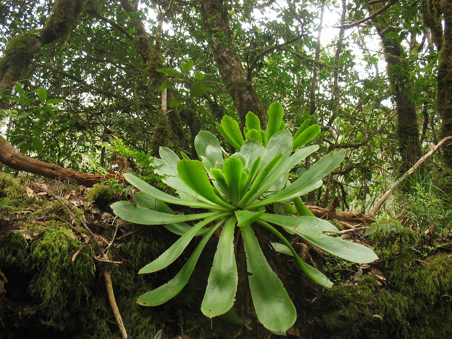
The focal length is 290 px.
* **width of the aeonium cuneatum specimen in scene:** 42.6 centimeters
* **farther of the green succulent leaf at <321, 238> and the fallen log at <341, 215>:** the fallen log
